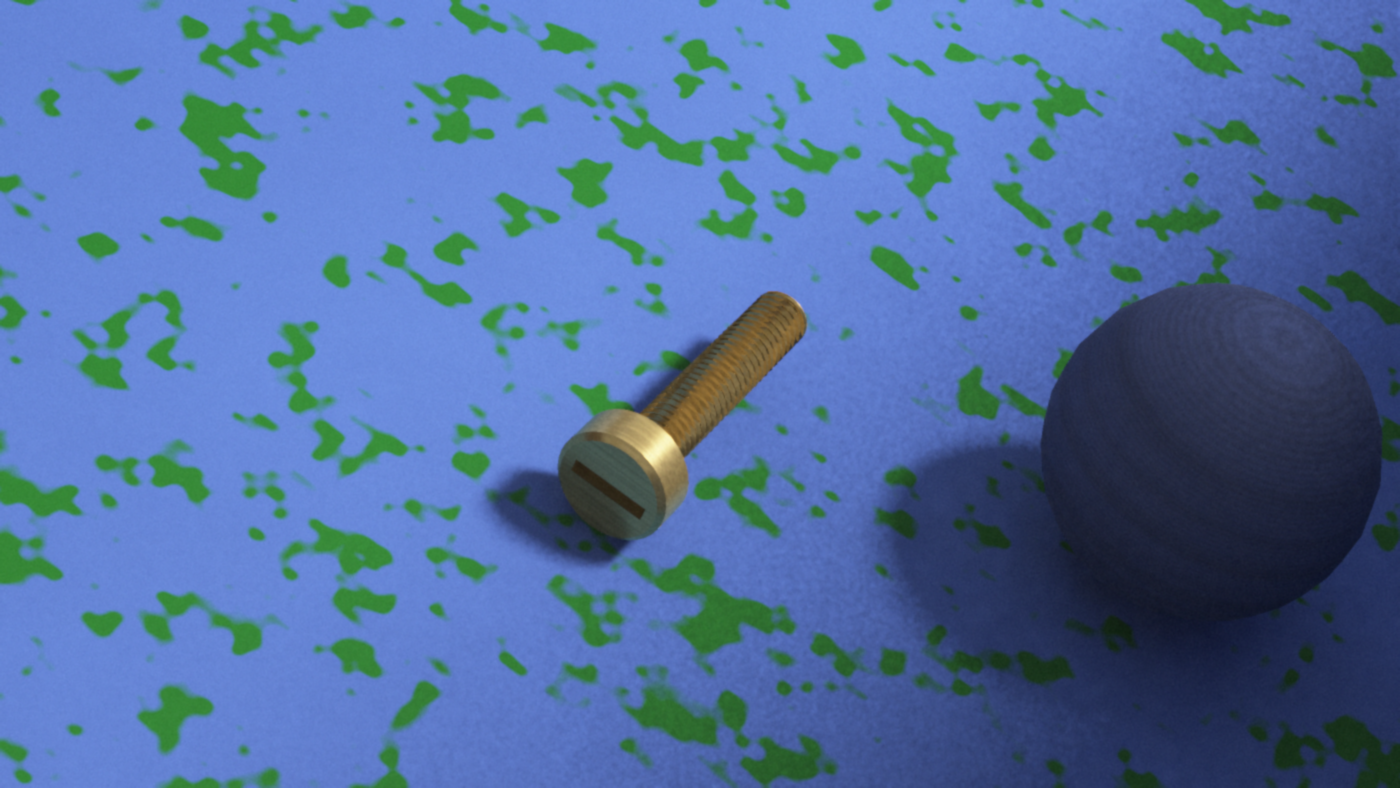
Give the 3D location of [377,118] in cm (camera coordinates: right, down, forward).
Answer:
(-4.3, -3.7, 43.5)

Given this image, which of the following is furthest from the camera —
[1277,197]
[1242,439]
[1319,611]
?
[1277,197]

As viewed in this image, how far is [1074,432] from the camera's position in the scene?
0.40m

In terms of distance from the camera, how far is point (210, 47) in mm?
433

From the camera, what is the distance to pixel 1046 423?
41.3 cm

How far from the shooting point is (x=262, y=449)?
38.8 cm

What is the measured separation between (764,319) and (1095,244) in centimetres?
7.3

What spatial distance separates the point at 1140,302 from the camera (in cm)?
41.1

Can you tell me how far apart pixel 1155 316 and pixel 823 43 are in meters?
0.10

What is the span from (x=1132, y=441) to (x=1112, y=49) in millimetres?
124

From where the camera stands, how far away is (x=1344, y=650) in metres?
0.43

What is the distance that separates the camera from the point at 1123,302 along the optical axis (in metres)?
0.46

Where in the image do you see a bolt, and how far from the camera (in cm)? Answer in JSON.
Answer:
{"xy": [650, 448], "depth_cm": 39.0}

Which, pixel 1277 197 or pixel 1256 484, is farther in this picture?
pixel 1277 197

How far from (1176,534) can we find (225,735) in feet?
0.39

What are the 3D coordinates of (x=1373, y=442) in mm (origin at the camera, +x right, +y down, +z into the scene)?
(83, 6, 404)

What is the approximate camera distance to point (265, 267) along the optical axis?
1.342 feet

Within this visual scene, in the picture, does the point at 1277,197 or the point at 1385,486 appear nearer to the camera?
the point at 1385,486
